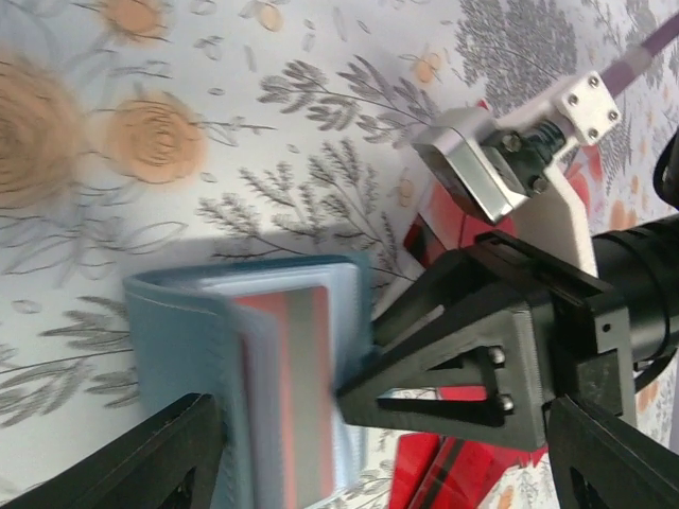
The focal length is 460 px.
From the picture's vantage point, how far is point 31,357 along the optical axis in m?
0.14

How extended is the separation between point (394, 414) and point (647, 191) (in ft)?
1.47

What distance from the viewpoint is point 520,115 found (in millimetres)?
152

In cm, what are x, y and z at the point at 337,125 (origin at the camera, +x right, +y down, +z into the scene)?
(0.0, -5.5, 19.8)

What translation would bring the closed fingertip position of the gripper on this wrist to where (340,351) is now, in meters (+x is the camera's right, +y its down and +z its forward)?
(-0.009, 0.003, 0.082)

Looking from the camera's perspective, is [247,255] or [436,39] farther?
[436,39]

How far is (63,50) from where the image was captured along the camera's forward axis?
0.14 metres

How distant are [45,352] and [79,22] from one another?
9.5 cm

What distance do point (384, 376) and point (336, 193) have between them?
0.264 ft

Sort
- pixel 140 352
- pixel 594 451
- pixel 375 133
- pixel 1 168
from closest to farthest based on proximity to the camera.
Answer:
pixel 594 451 < pixel 1 168 < pixel 140 352 < pixel 375 133

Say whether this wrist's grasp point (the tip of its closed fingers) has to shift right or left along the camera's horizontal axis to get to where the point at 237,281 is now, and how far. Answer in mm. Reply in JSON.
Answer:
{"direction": "left", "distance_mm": 43}

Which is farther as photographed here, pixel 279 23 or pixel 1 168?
pixel 279 23

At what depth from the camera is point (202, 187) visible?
163mm

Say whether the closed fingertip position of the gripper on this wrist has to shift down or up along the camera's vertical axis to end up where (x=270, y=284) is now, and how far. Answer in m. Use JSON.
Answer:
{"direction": "up", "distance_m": 0.024}

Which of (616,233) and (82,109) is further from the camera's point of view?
(616,233)

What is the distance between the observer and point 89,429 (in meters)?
0.15

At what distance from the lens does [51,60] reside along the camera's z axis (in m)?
0.13

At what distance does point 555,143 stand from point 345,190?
8.9cm

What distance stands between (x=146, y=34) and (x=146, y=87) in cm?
1.6

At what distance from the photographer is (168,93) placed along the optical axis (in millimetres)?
154

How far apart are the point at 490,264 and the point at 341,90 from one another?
97 millimetres

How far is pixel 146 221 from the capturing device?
153 millimetres

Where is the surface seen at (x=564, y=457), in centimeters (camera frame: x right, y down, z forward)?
(4.3, 3.9, 8.4)

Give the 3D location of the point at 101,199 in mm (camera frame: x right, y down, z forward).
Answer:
(-72, -16, 144)

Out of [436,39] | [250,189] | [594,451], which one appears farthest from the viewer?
[436,39]

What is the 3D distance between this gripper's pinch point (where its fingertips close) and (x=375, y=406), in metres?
0.08

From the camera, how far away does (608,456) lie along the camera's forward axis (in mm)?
67
